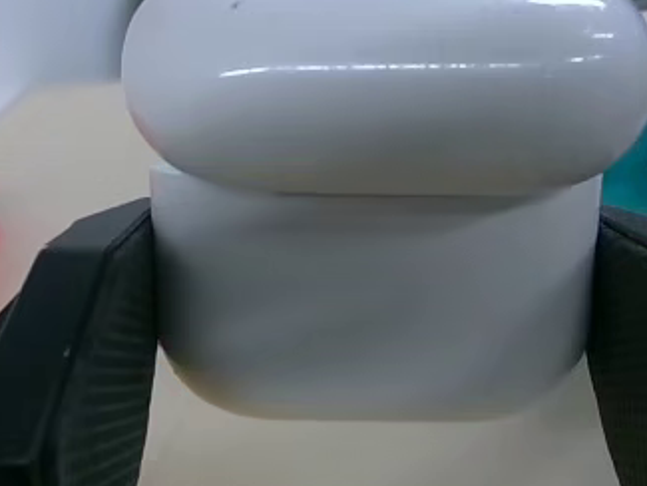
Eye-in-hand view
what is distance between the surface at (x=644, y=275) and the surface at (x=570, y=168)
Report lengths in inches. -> Around 0.6 in
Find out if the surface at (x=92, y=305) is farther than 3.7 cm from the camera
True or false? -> True
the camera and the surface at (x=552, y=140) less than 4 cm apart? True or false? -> False
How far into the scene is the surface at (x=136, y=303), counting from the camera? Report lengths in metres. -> Around 0.084 m
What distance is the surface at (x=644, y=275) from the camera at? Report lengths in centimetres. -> Around 8.0 cm
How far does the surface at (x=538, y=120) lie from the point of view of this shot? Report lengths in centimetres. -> Around 7.4 cm
